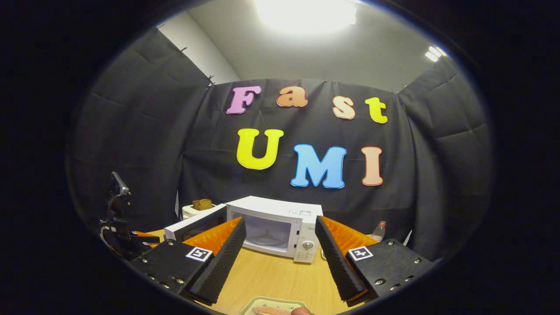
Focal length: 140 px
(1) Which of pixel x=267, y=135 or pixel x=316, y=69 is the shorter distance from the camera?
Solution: pixel x=267, y=135
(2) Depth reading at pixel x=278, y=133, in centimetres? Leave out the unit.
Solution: 96.6
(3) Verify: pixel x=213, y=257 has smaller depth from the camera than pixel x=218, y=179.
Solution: yes
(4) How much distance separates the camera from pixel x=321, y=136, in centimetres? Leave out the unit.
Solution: 92.2
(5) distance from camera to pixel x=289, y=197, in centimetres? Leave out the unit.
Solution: 87.7
